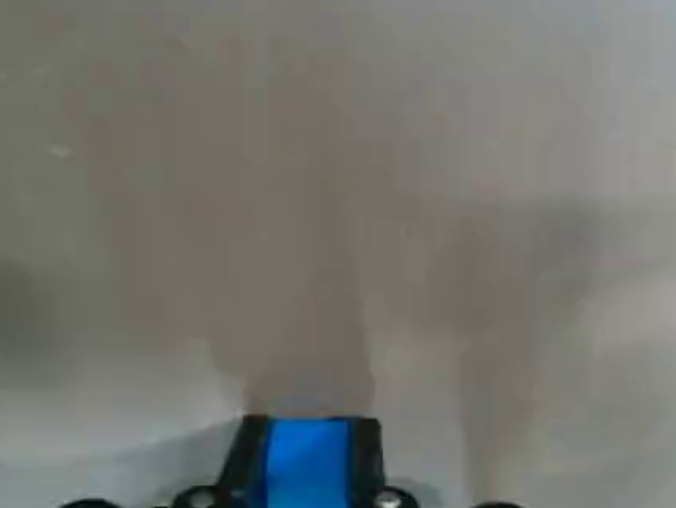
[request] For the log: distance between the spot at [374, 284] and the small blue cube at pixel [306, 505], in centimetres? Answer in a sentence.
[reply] Measured point to point, the spot at [374, 284] and the small blue cube at pixel [306, 505] are 5 cm apart.
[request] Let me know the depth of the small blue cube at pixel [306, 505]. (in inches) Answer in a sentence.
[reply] Along the camera's viewing axis, the small blue cube at pixel [306, 505] is 5 in out.
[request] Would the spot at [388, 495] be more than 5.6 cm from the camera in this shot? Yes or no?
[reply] yes
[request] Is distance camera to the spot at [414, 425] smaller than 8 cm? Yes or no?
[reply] no
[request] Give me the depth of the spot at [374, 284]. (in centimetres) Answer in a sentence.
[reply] The distance between the lens and the spot at [374, 284] is 14 cm.
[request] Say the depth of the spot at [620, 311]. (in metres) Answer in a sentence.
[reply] The estimated depth of the spot at [620, 311] from the camera is 0.15 m.
